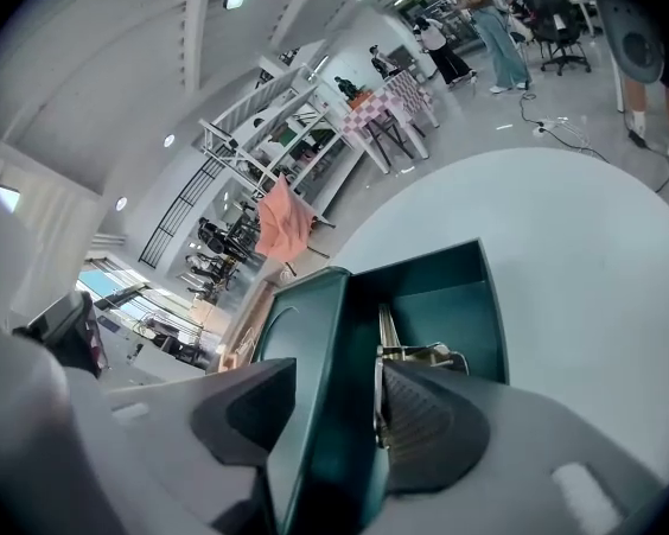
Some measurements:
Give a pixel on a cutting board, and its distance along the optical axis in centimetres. No cutting board in this image
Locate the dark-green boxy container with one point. column 460, row 300
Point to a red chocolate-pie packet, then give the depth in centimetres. Not in the image
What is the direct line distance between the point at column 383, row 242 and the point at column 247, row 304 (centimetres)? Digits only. 250
